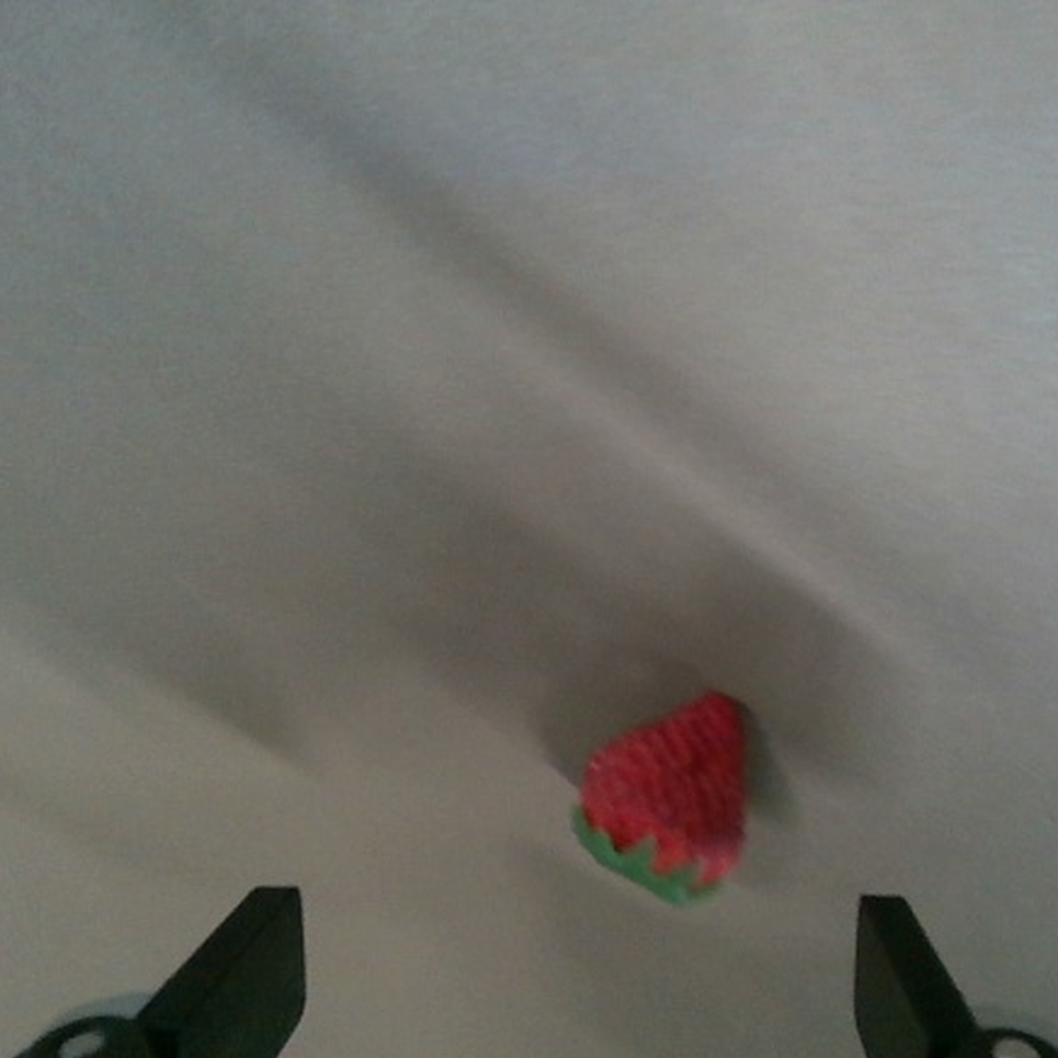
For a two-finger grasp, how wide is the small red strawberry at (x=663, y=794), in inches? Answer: 1.2 in
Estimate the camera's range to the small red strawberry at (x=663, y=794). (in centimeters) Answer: 16.2 cm
